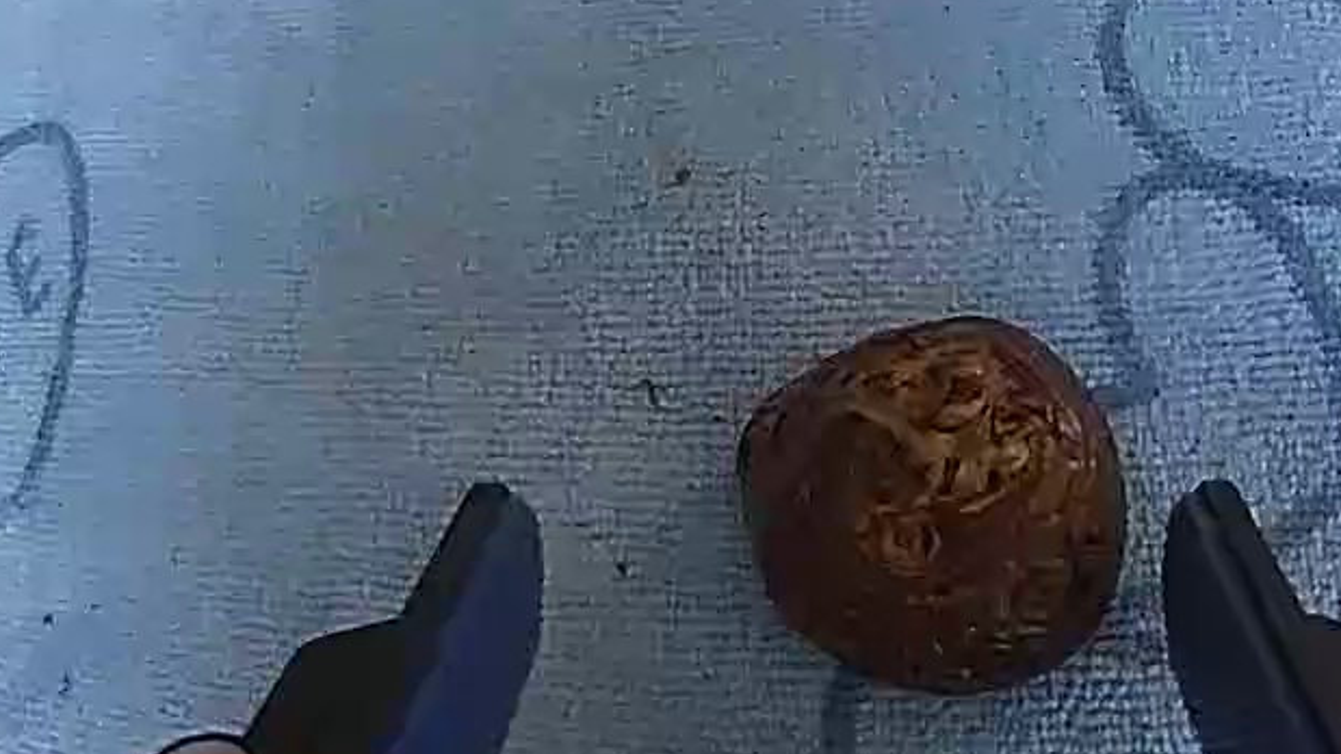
(1) Hey, how wide's the dark brown rough-skinned fruit at pixel (934, 484) in cm?
Solution: 3.7
(2) What's the depth of the dark brown rough-skinned fruit at pixel (934, 484) in this frame in cm?
Solution: 12.4
